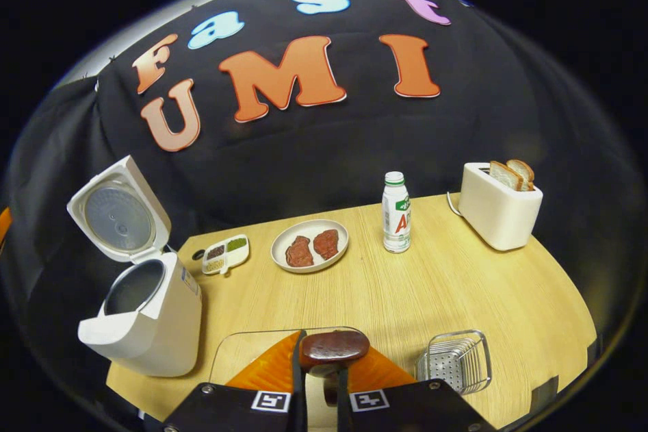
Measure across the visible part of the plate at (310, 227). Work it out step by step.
True size ~ 21.0 cm
Opposite edges: (272, 255), (348, 236)
Apparent size = sqrt((348 - 272)**2 + (255 - 236)**2) = 78 px
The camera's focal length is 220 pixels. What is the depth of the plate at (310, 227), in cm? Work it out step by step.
Depth = focal length * true size / apparent size = 220 * 21.0 / 78 = 59.2 cm
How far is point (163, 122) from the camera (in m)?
0.59
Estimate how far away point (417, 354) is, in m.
0.27
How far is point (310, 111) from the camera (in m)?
0.58
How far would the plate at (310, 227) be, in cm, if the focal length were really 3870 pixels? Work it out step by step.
Depth = focal length * true size / apparent size = 3870 * 21.0 / 78 = 1041.9 cm
